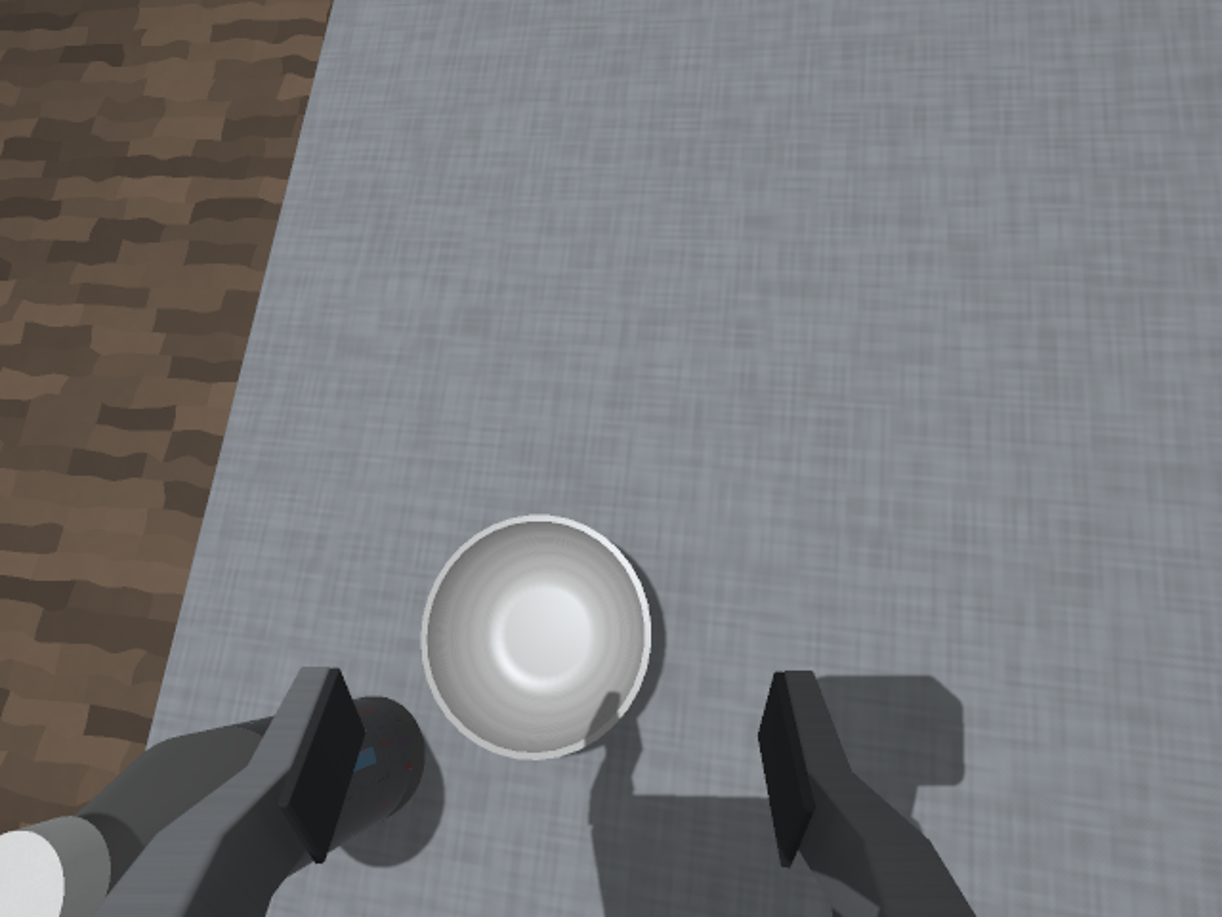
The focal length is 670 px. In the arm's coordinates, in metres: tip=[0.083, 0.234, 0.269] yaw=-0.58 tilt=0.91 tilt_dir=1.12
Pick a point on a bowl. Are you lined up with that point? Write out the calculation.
Bowl: at (535, 637)
Going straight down, the gripper lands at: (644, 658)
Gap right in the picture ≈ -0.057 m
Gap up in the picture ≈ 0.008 m
Picture right, in the arm's axes = (cos(yaw), sin(yaw)) = (cos(-0.58), sin(-0.58)) = (0.836, -0.548)
Picture up, in the arm's axes = (-sin(yaw), cos(yaw)) = (0.548, 0.836)
Move = gap right · picture right + gap up · picture up = -0.057 · (0.836, -0.548) + 0.008 · (0.548, 0.836) = (-0.043, 0.038) m
New position = tip + move = (0.083, 0.234) + (-0.043, 0.038) = (0.040, 0.272) m
Distance to move = √((-0.043)² + 0.038²) = 0.057 m
Lined up (within 0.02 m)? 0.057 ≥ 0.02, so no
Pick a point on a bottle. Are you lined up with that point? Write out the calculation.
Bottle: at (170, 784)
Going straight down, the gripper lands at: (644, 658)
Gap right in the picture ≈ -0.132 m
Gap up in the picture ≈ -0.034 m
Picture right, in the arm's axes = (cos(yaw), sin(yaw)) = (cos(-0.58), sin(-0.58)) = (0.836, -0.548)
Picture up, in the arm's axes = (-sin(yaw), cos(yaw)) = (0.548, 0.836)
Move = gap right · picture right + gap up · picture up = -0.132 · (0.836, -0.548) + (-0.034) · (0.548, 0.836) = (-0.129, 0.044) m
New position = tip + move = (0.083, 0.234) + (-0.129, 0.044) = (-0.046, 0.278) m
Distance to move = √((-0.129)² + 0.044²) = 0.136 m
Lined up (within 0.02 m)? 0.136 ≥ 0.02, so no
